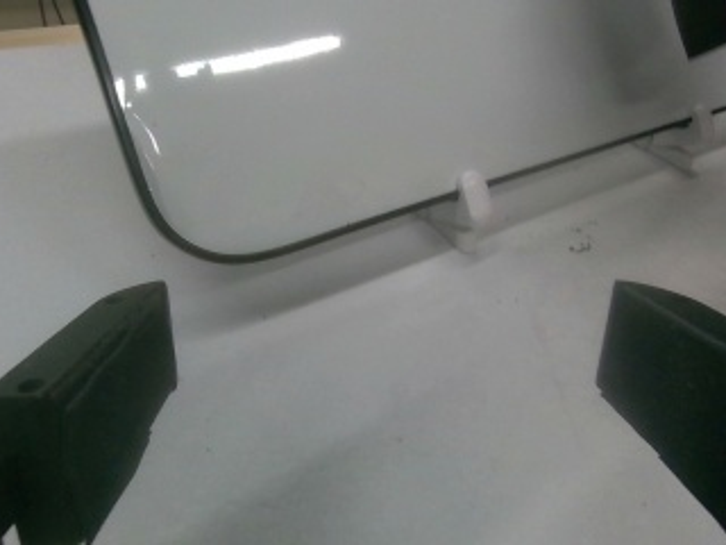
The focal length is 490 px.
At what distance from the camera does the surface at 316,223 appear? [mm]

175mm

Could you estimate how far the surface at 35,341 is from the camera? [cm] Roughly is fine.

16cm

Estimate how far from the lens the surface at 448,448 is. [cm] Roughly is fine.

16cm

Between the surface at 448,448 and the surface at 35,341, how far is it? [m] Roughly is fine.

0.14m

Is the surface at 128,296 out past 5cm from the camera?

yes

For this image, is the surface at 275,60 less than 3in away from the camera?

no

